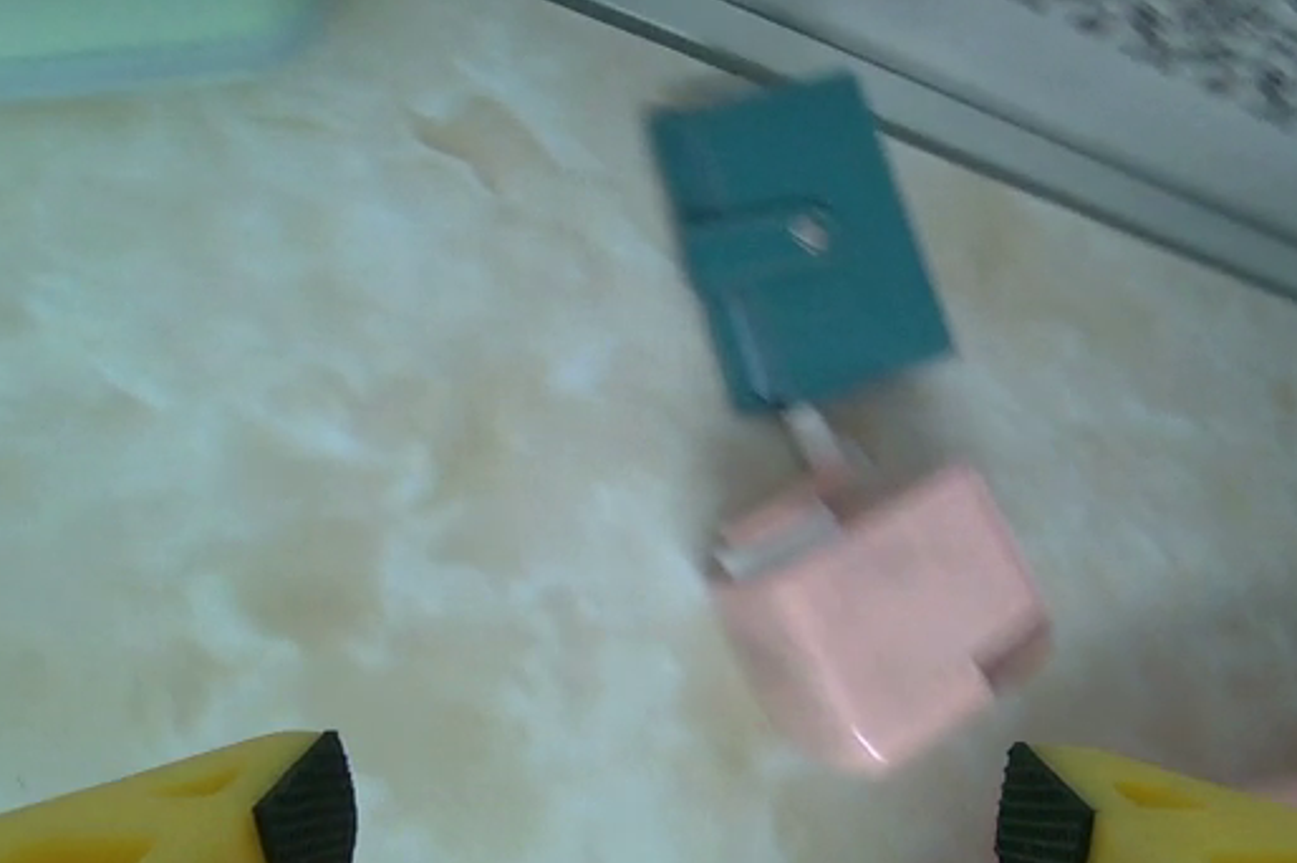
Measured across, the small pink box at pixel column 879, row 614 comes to 85 millimeters.
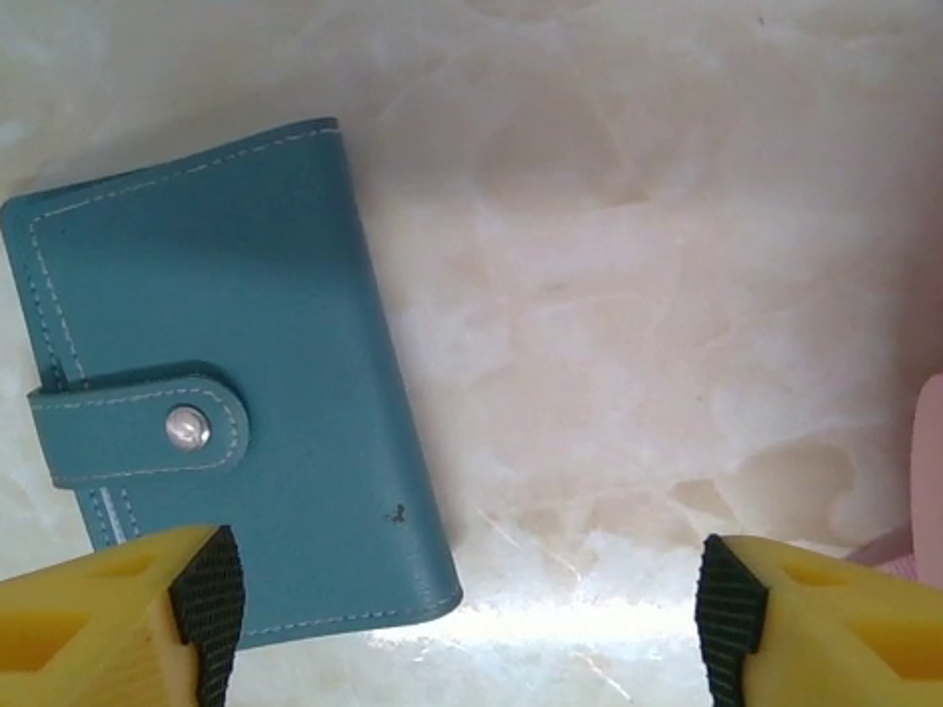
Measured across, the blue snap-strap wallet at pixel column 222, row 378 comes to 79 millimeters.
